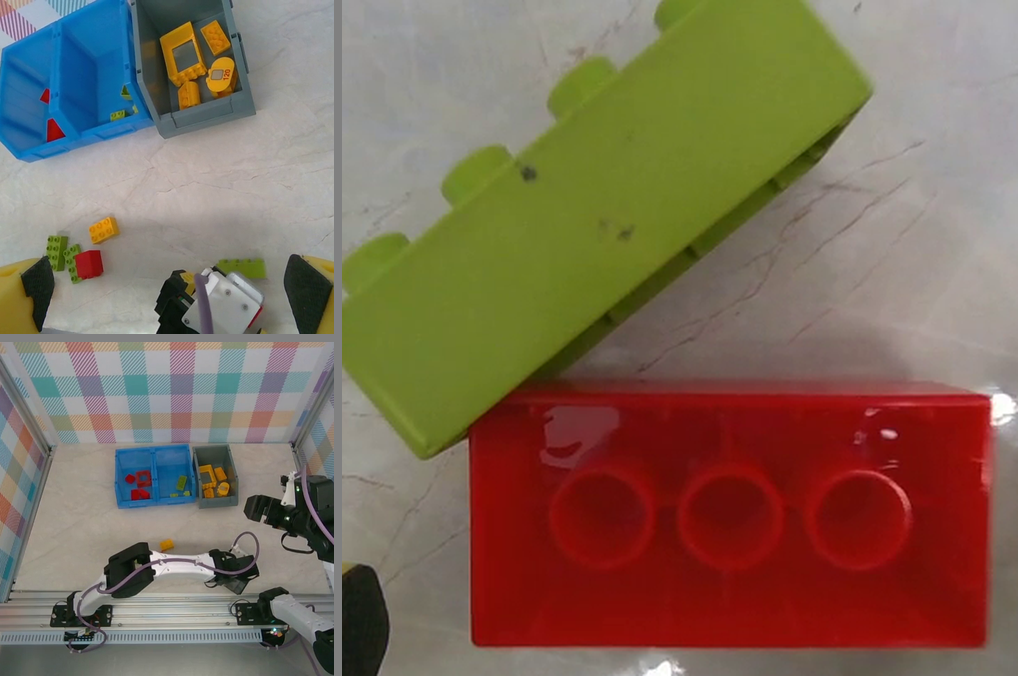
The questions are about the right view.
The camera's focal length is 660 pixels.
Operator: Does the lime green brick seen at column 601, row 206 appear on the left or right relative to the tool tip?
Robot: Left, as far as I can tell.
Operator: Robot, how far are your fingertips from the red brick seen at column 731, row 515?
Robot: About 18 mm from the red brick seen at column 731, row 515.
